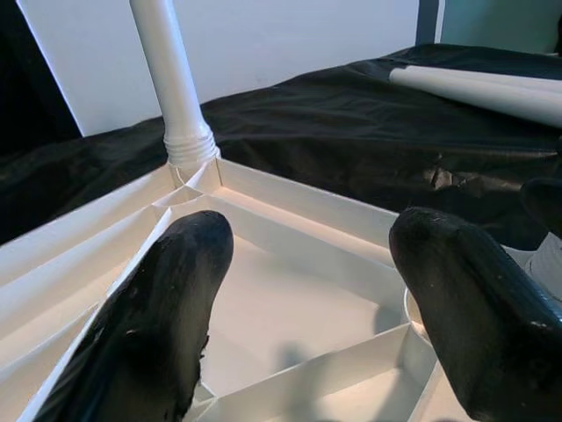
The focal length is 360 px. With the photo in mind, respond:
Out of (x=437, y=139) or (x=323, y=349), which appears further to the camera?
(x=437, y=139)

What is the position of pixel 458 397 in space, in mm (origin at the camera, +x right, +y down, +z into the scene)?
(35, 37, 71)

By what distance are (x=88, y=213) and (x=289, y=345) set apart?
7.42 inches

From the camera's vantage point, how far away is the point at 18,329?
21.7 cm

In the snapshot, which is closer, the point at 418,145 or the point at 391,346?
the point at 391,346

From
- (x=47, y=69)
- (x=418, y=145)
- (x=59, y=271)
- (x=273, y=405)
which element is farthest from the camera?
(x=47, y=69)

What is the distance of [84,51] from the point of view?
514 millimetres

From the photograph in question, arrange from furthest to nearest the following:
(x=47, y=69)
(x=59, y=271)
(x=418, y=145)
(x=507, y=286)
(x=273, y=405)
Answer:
(x=47, y=69) → (x=418, y=145) → (x=59, y=271) → (x=273, y=405) → (x=507, y=286)

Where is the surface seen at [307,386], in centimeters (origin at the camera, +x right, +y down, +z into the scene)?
(1.1, 8.0, 16.2)

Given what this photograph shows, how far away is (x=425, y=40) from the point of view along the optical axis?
2.743ft

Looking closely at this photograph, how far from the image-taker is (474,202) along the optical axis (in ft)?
1.015

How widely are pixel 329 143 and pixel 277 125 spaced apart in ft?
0.343

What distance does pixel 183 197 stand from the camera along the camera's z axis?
30.3 centimetres

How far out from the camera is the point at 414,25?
815mm

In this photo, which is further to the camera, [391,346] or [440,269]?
[391,346]

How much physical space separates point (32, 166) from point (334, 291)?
1.305ft

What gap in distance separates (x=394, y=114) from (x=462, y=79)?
0.406 feet

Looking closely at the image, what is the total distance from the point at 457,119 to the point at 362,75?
0.726ft

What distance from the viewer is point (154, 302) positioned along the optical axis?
61 mm

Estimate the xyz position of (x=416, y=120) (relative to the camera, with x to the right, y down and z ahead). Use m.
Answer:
(0.166, -0.112, 0.448)

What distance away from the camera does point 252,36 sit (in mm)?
637

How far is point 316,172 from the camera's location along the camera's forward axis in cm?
36.8

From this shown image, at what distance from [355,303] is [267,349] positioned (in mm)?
55
